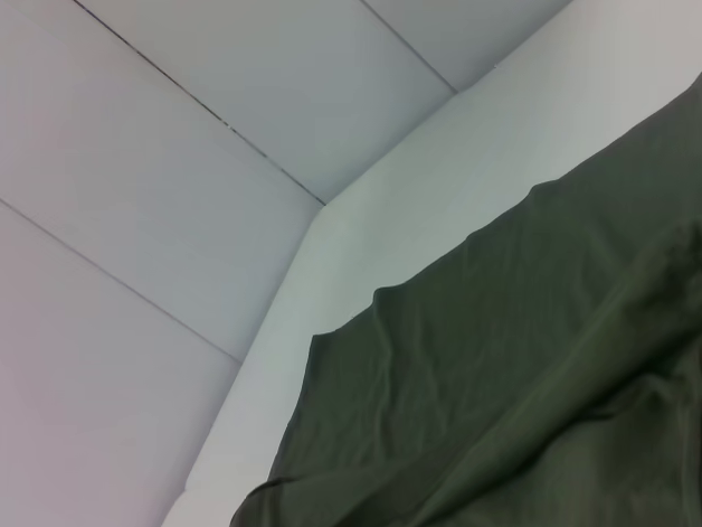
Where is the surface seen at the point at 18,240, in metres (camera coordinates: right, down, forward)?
(-0.459, -0.032, 0.951)

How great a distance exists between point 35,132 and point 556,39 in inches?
29.48

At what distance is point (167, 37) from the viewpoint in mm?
1125

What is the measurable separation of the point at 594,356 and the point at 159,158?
0.893m

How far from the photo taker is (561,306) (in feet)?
1.576

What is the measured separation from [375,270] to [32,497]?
19.63 inches

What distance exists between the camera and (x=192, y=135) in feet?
3.886

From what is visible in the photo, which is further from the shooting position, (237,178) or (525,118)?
(237,178)

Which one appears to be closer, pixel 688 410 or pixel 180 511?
pixel 688 410

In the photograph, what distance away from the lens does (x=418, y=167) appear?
966 millimetres

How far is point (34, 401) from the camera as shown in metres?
0.879

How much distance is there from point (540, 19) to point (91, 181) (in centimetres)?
69.3

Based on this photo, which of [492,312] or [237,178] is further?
[237,178]

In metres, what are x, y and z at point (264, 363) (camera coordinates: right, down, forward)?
(-0.124, 0.143, 0.974)

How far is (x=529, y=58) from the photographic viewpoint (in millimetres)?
876

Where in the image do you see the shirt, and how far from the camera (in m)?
[499, 410], 0.459 m

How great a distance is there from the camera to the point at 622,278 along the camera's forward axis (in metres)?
0.434

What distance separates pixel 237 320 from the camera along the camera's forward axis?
109.8 cm
